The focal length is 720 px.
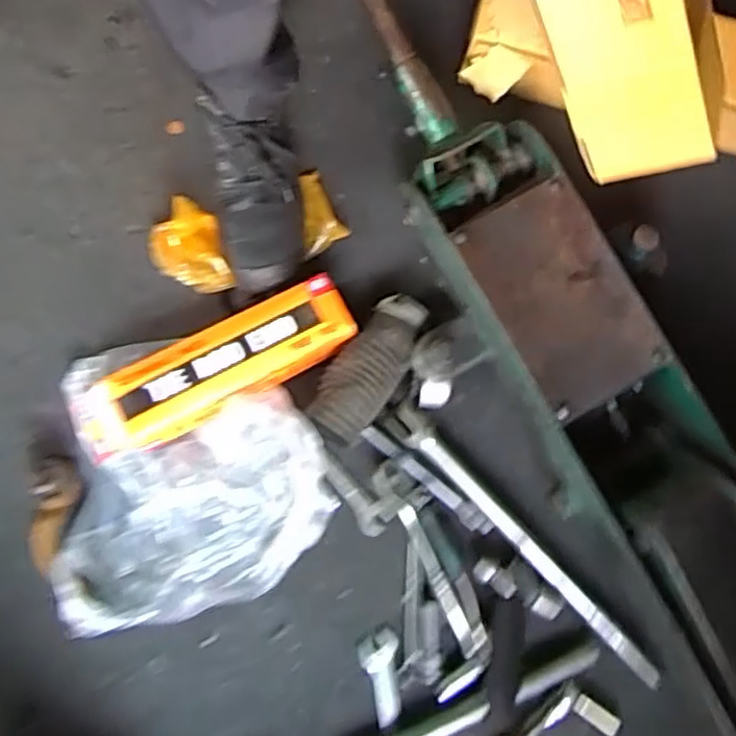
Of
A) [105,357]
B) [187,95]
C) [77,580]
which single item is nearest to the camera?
[77,580]

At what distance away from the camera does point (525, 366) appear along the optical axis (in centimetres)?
75.4

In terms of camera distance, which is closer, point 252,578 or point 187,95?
point 252,578

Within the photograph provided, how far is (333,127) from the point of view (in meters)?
0.927

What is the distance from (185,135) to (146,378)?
1.074 feet

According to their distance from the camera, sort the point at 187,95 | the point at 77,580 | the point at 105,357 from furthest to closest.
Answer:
the point at 187,95
the point at 105,357
the point at 77,580

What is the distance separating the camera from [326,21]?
93.2 centimetres

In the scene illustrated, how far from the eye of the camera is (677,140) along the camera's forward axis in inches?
24.31

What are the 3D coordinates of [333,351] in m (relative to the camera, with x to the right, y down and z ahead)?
(-0.040, -0.018, 0.820)

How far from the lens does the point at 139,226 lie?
869 mm

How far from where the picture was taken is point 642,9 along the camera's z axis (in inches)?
21.27

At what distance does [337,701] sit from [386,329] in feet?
1.382

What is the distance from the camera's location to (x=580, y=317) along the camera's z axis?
0.769m

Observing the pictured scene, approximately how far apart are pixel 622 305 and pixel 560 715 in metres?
0.468

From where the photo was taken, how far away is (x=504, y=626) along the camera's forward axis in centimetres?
79.8

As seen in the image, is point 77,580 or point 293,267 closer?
point 77,580

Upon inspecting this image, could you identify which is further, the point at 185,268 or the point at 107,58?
the point at 107,58

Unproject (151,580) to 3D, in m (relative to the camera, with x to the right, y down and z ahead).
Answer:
(-0.245, 0.241, 0.816)

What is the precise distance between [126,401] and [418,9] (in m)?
0.627

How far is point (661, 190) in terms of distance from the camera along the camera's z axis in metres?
1.006

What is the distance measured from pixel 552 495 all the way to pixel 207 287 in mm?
460

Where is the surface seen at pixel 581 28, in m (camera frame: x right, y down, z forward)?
(0.167, -0.266, 0.563)

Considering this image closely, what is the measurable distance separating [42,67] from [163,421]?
480 millimetres
